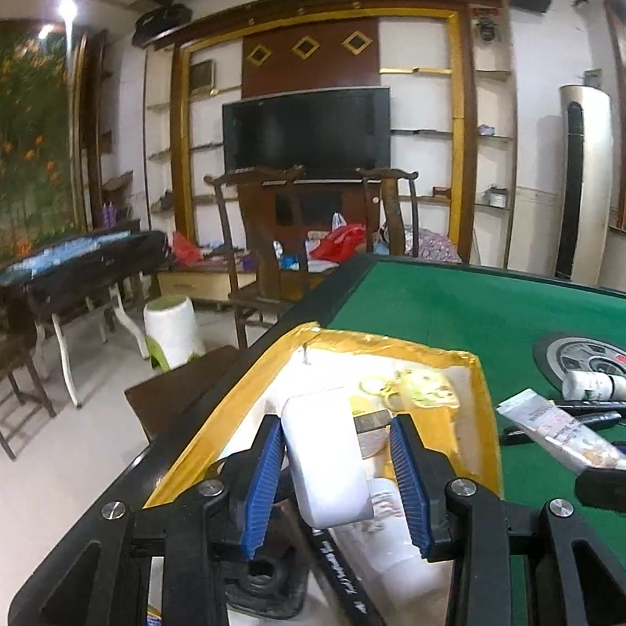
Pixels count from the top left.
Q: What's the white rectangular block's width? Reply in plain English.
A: Looks like 0.025 m.
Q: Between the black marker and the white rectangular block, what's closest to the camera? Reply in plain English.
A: The white rectangular block, by the look of it.
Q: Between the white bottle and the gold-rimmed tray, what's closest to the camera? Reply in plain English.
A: The white bottle sits closer.
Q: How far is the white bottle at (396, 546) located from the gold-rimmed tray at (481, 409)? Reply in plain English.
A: Approximately 0.127 m.
